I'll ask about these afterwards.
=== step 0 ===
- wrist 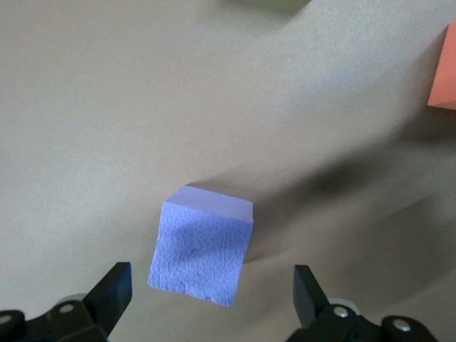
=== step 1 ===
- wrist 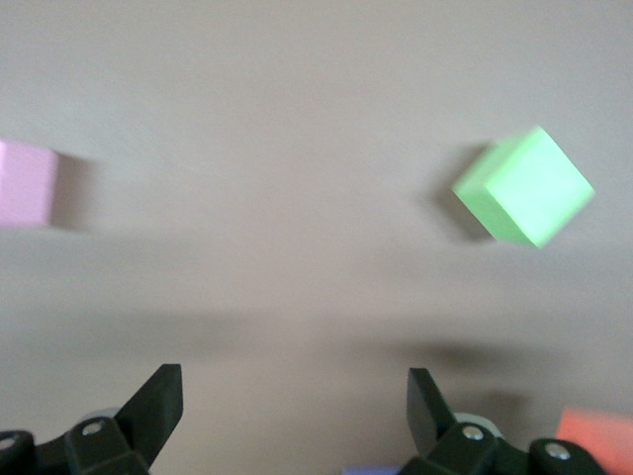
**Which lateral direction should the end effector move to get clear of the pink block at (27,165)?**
right

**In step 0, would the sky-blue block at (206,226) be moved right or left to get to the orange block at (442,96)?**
right

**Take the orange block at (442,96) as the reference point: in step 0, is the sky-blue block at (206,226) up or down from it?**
down

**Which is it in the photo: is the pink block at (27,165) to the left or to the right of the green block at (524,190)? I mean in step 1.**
left

